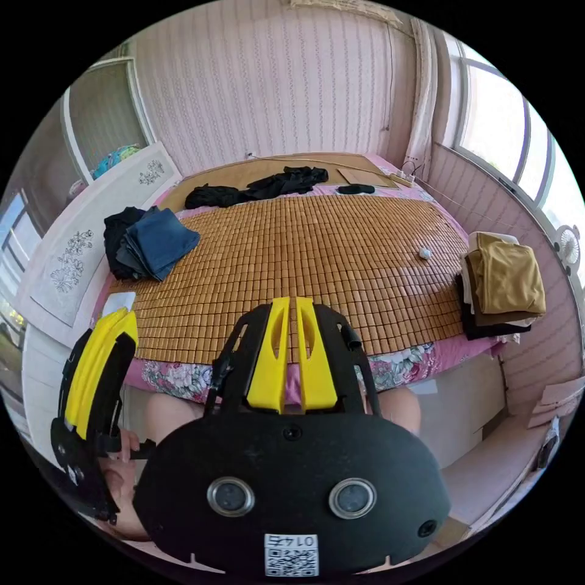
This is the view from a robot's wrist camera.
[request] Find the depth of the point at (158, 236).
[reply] It's 23.6 in away.
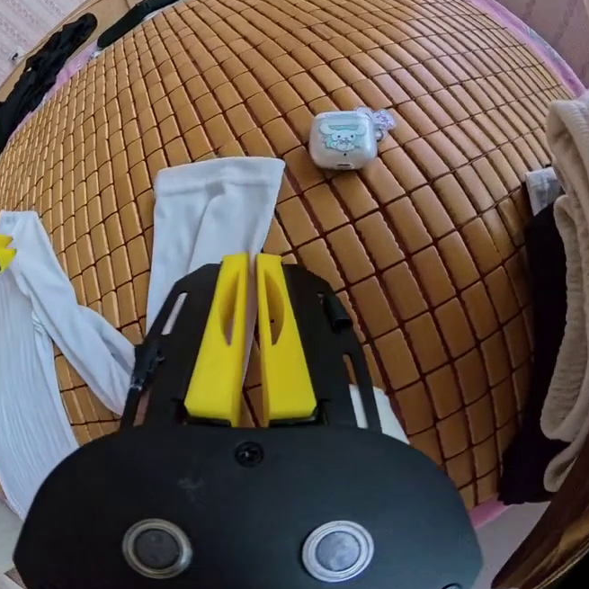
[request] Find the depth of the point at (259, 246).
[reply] It's 6.7 in away.
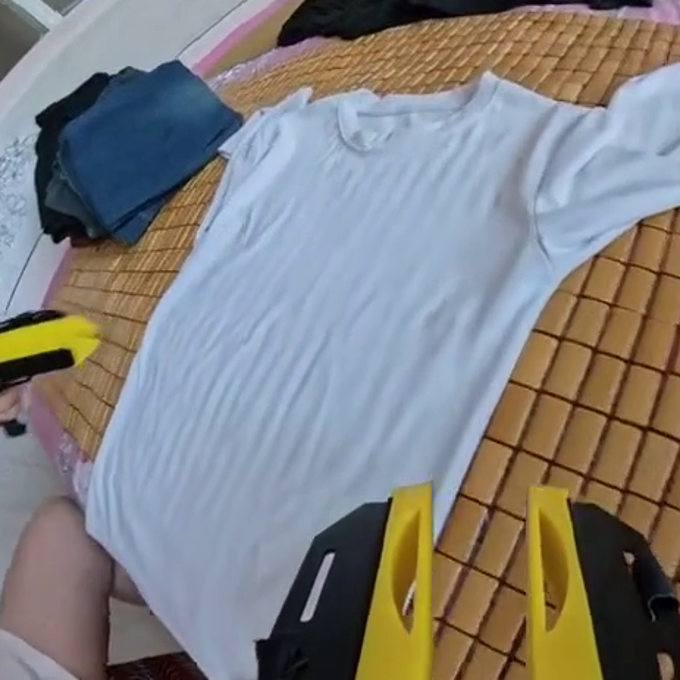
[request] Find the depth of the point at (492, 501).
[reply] It's 9.3 in away.
